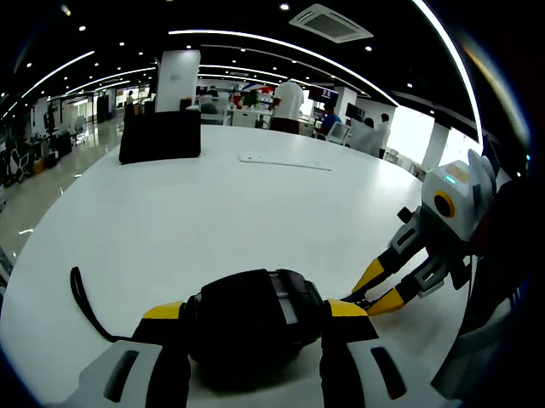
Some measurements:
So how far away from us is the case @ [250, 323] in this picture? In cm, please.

Close to 7.1 cm.

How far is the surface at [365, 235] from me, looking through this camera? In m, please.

Maybe 0.284 m.

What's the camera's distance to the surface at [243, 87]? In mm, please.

The depth is 5172 mm.

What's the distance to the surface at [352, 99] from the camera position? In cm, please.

467.4 cm.

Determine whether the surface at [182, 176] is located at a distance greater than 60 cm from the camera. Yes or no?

no

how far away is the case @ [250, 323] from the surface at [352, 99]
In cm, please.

I get 681.2 cm.

